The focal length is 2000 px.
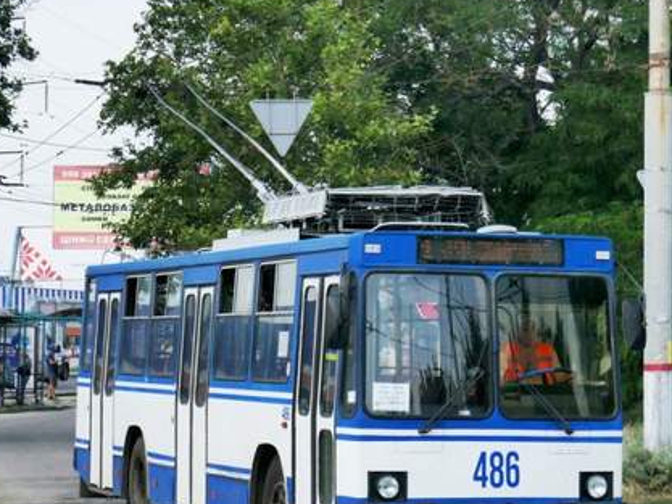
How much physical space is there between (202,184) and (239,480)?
2317 centimetres

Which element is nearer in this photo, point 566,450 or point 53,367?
point 566,450

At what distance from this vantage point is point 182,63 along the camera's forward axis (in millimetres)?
41050

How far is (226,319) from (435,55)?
2386 cm

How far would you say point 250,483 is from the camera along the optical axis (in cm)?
1637

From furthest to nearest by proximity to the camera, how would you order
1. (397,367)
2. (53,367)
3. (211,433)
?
(53,367), (211,433), (397,367)

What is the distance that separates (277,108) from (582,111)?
11692mm

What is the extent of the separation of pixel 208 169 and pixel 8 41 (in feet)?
16.8

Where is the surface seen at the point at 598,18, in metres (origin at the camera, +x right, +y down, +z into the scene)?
(5.29, -4.71, 40.21)

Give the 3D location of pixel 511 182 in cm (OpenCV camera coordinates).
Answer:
(366, -144, 4159)

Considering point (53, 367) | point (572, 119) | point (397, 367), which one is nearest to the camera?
point (397, 367)

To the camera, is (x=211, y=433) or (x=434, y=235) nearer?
(x=434, y=235)

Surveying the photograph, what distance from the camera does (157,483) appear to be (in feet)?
62.5

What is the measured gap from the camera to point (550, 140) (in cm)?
4064

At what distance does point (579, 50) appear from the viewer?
41.0 meters

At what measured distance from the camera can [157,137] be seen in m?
43.2

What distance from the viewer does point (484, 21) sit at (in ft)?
129

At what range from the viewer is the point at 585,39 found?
134 feet

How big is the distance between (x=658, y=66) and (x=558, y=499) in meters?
9.12

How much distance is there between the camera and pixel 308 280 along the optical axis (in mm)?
15601

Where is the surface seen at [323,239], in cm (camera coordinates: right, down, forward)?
(-10, -10, 1528)

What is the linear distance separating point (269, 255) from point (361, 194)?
3.57 feet
